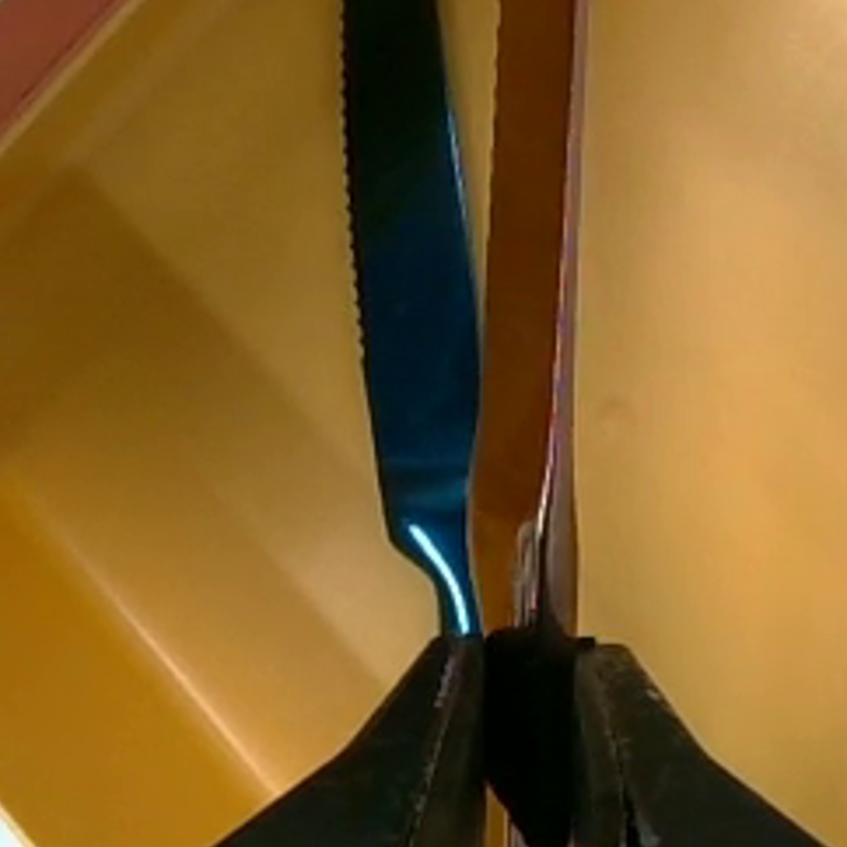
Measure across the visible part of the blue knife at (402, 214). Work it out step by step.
Physical size ≈ 1.9 cm
Edge pixels: (352, 219), (464, 209)
Size in pixels = sqrt((464 - 352)^2 + (219 - 209)^2) = 112 px
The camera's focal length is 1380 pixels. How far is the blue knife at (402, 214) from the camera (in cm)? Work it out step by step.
Distance from the camera = focal length * physical size / size in pixels = 1380 * 1.9 / 112 = 23.4 cm
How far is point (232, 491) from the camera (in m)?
0.24
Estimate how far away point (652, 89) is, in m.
0.22
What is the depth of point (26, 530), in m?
0.24
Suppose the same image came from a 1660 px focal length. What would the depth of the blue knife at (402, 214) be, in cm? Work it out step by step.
Distance from the camera = focal length * physical size / size in pixels = 1660 * 1.9 / 112 = 28.2 cm
